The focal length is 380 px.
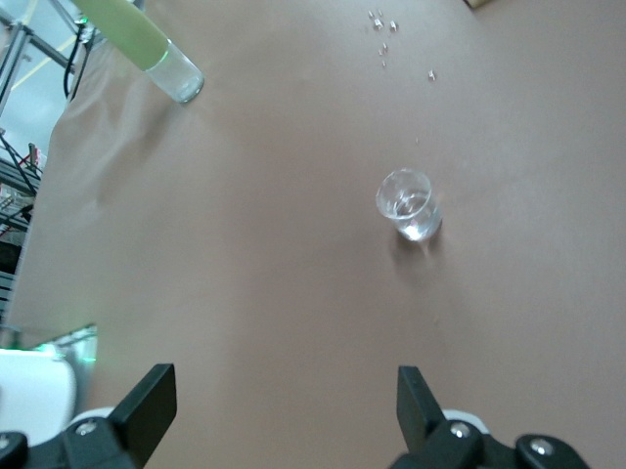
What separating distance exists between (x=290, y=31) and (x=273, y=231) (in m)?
0.364

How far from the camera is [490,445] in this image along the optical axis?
10.2 centimetres

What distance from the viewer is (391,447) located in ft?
1.010

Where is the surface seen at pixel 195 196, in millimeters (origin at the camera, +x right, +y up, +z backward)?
(-179, 59, -561)

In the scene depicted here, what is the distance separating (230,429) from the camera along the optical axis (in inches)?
15.08

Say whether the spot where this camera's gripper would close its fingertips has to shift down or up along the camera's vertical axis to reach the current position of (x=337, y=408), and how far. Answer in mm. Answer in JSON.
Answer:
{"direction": "down", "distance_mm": 97}

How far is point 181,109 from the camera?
679 millimetres

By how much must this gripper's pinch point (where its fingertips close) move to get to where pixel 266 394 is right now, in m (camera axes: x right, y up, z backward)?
(-0.038, -0.100, -0.216)

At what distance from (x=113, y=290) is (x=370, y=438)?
17.14 inches

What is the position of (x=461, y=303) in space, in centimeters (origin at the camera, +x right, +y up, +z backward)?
(12.6, -5.8, -32.7)

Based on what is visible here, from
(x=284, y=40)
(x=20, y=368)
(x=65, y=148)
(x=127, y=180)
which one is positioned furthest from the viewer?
(x=65, y=148)

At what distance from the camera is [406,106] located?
44.2 cm

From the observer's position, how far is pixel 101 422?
110 millimetres

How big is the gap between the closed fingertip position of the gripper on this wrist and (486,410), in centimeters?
20.2

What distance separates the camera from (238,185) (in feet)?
1.724

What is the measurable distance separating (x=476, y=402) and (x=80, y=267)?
2.056 feet

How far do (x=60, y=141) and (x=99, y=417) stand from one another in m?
0.986

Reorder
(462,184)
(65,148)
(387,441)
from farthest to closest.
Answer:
(65,148)
(462,184)
(387,441)

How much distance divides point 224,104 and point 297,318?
401mm

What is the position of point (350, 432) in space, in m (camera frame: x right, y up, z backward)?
(0.031, -0.171, -0.328)

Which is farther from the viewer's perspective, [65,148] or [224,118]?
[65,148]

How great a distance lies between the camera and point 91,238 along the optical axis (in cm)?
65.1

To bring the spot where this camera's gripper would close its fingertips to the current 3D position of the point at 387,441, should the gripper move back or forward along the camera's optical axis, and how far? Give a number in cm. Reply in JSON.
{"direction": "forward", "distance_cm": 14.7}

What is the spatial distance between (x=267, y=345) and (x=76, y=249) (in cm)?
46.0

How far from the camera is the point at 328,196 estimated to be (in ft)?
1.454

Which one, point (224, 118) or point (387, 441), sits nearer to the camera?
point (387, 441)

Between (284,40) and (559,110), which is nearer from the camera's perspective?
(559,110)
